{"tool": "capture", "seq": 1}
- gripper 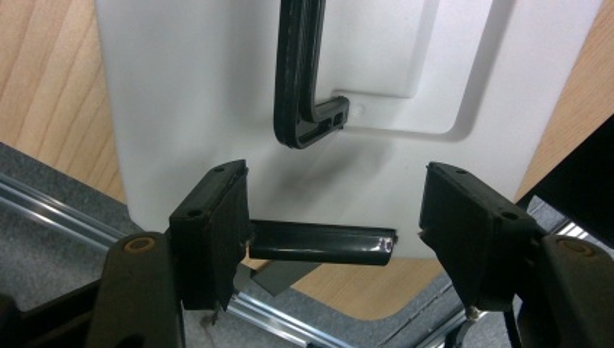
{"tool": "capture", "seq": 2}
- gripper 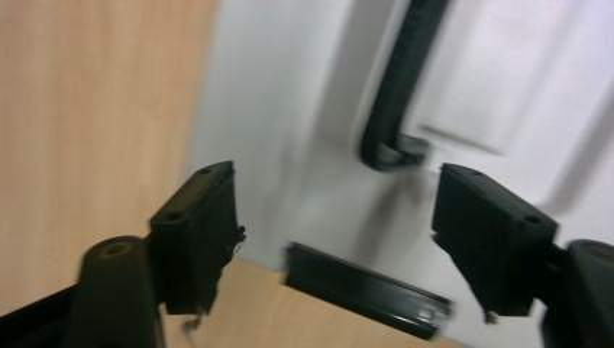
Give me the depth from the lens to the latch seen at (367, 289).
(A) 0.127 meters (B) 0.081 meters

A

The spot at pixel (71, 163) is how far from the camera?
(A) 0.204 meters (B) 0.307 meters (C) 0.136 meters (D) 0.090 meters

B

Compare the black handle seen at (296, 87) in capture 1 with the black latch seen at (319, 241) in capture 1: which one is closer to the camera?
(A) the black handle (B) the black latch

A

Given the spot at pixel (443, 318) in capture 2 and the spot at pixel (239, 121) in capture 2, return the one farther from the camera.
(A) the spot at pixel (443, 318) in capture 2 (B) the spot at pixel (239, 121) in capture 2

B

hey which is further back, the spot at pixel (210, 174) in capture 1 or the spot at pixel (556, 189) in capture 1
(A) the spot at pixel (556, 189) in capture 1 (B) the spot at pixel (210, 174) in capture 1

A

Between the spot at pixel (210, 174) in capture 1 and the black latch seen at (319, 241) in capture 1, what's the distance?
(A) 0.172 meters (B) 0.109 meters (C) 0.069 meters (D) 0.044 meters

C

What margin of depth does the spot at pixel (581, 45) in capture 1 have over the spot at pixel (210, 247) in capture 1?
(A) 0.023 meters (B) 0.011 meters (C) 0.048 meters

C

